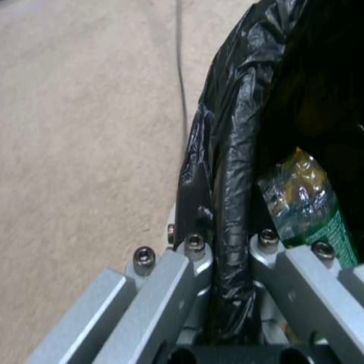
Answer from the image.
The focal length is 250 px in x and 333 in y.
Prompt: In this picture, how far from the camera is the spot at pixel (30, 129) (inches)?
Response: About 25.3 inches.

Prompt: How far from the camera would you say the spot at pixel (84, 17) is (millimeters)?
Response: About 837 millimeters.

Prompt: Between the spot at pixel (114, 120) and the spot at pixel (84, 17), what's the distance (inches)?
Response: About 16.0 inches.

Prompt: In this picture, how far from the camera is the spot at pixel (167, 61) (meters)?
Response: About 0.689 meters.

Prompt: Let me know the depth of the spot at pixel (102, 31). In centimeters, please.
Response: About 79.1 centimeters.

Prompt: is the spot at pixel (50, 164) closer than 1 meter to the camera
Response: Yes.

